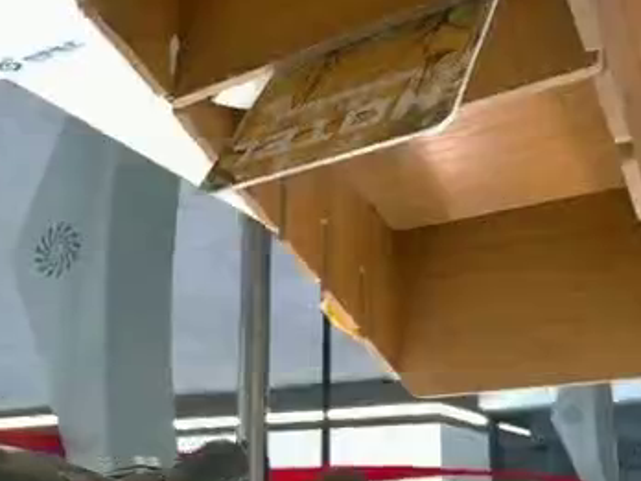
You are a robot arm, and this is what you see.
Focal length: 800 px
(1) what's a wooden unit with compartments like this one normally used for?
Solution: it's normally used for storing or displaying things.
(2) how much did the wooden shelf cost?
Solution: i can't tell the price of the wooden shelf from a photo.
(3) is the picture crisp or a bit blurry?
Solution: it's a bit blurry, with soft edges and not much fine detail.
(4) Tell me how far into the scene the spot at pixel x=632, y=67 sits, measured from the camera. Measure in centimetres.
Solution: about 19.2 centimetres
